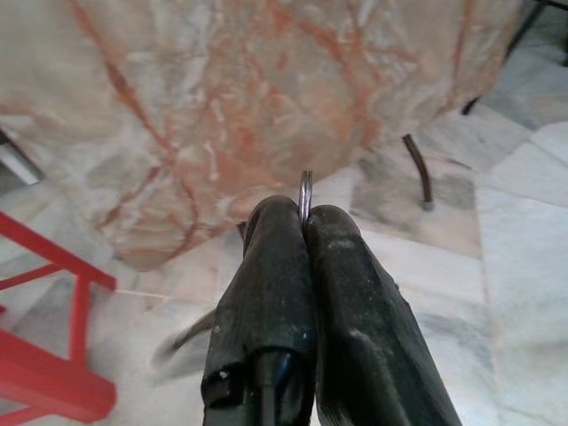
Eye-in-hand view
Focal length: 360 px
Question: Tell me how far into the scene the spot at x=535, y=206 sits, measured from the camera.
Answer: The spot at x=535, y=206 sits about 882 millimeters away.

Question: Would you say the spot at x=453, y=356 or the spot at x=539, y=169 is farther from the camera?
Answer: The spot at x=539, y=169 is more distant.

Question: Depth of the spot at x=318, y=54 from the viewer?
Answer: It's roughly 541 millimeters from the lens.

